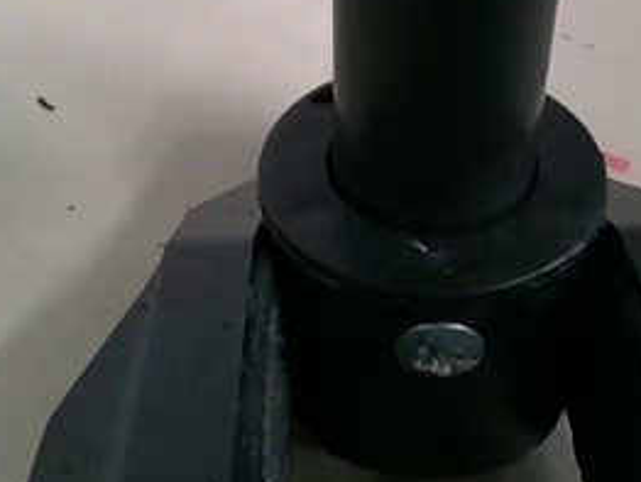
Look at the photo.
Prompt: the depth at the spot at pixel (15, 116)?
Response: 0.117m

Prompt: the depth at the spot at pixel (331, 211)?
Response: 0.076m

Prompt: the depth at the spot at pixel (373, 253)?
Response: 0.073m

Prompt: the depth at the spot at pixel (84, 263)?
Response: 0.106m

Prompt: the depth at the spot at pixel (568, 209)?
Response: 0.075m

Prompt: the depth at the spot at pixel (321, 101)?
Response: 0.085m

